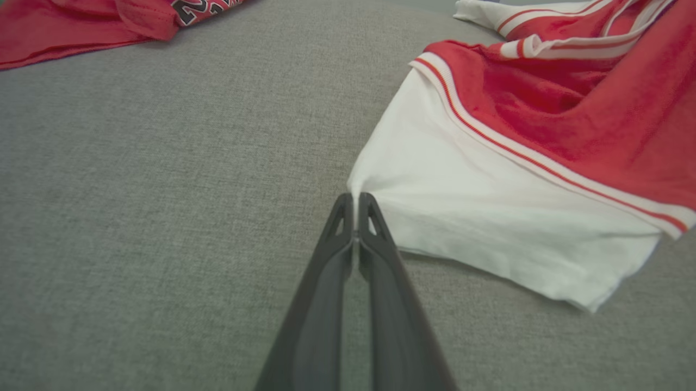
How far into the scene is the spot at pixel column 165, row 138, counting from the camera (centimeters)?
13.9 cm
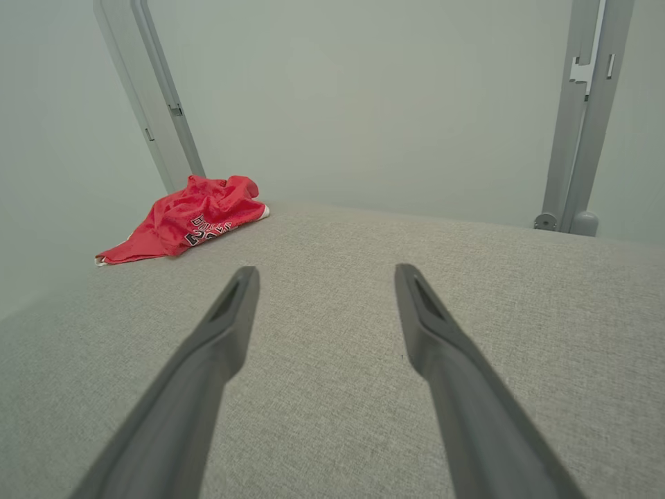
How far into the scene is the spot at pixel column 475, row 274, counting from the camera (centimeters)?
31.8 cm
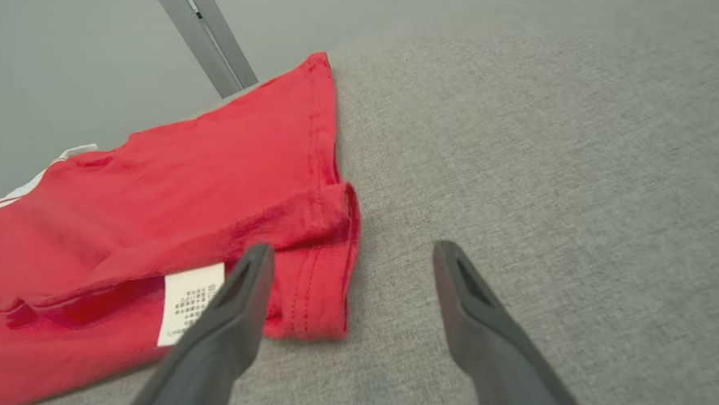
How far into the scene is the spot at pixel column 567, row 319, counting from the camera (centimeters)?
12.8 cm
